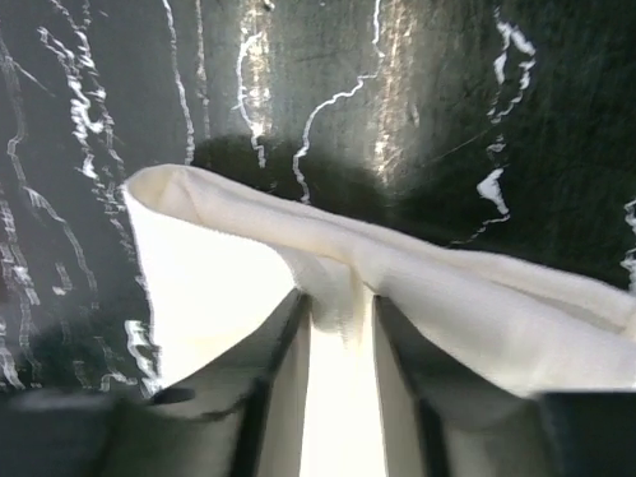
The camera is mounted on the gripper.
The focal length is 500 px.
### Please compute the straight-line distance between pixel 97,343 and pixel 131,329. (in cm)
4 cm

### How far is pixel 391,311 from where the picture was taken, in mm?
124 mm

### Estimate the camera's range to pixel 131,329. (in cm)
25 cm

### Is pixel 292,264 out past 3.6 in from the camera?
Yes

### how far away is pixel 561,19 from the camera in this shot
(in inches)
4 in

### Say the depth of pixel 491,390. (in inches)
3 in

